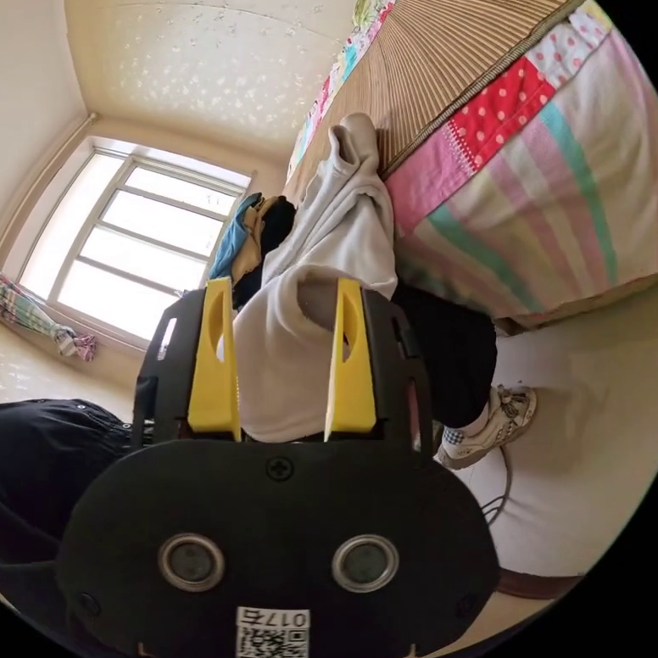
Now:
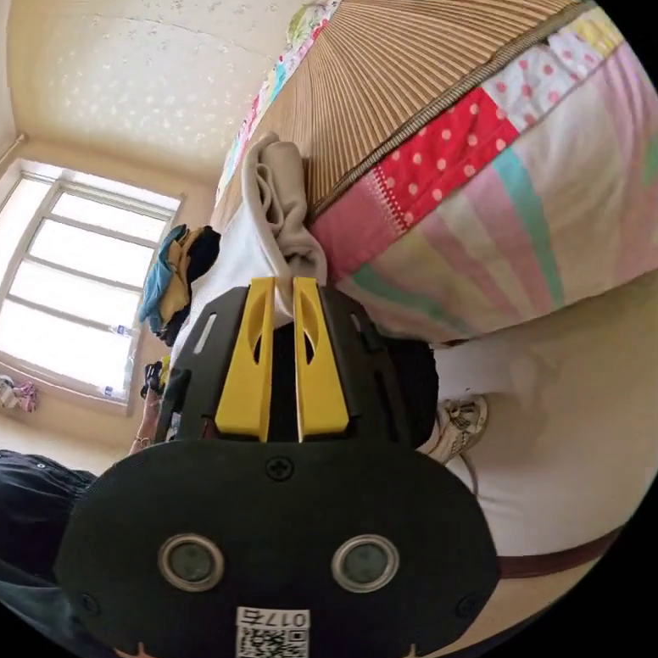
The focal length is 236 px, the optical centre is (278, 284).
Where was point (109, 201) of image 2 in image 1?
[181, 175]
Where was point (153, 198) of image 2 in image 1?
[224, 175]
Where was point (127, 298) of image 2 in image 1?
[193, 265]
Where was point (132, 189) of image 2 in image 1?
[204, 165]
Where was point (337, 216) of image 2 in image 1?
[416, 163]
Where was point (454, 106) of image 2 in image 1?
[507, 71]
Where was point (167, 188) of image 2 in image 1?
[238, 165]
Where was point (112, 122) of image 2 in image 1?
[184, 101]
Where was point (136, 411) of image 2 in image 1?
hidden
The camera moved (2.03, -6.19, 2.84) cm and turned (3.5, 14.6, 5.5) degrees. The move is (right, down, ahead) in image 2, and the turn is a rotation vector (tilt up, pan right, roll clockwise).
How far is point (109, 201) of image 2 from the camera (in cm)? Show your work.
Same point in image 1: (181, 175)
Lens distortion: too large to triangulate
Estimated depth ~ 194.4 cm
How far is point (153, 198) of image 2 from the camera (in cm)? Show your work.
Same point in image 1: (224, 175)
Lens distortion: too large to triangulate
Estimated depth ~ 204.7 cm
